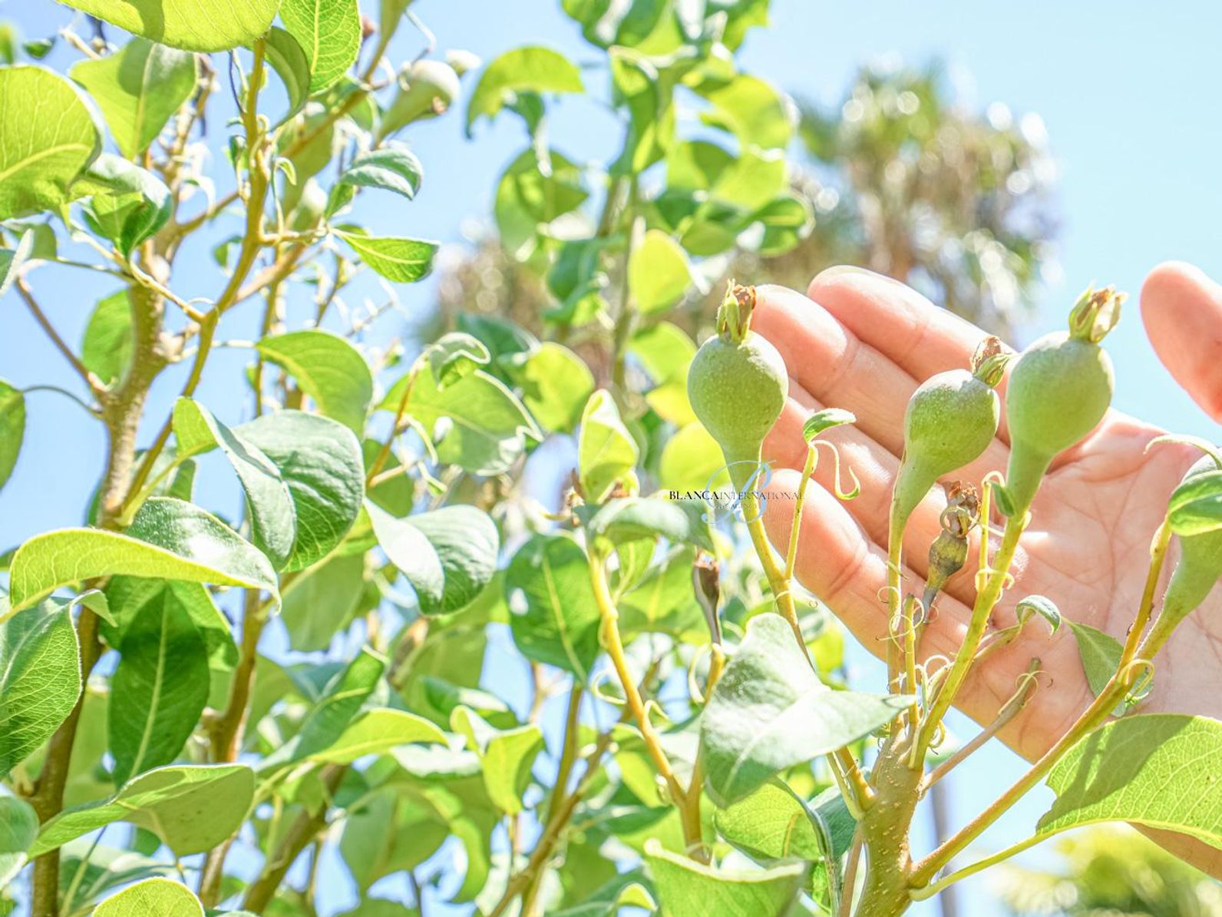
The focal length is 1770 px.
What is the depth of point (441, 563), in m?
0.437
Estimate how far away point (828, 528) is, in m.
0.491
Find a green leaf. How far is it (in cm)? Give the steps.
Location: (164, 806)
Edges: (37, 836), (252, 792)
Size in the image = √((252 − 37)² + (836 − 792)²) = 219 px
Real size ≈ 4.9 cm
Distance from the camera = focal length × real size / size in the image = 1770 × 4.9 / 219 = 39.6 cm
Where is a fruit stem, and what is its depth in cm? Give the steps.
Location: (792, 615)
Edges: (730, 458), (860, 812)
Size in the image = √((860 − 730)² + (812 − 458)²) = 377 px
Real size ≈ 7.8 cm
Distance from the camera = focal length × real size / size in the image = 1770 × 7.8 / 377 = 36.6 cm
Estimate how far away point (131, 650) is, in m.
0.429
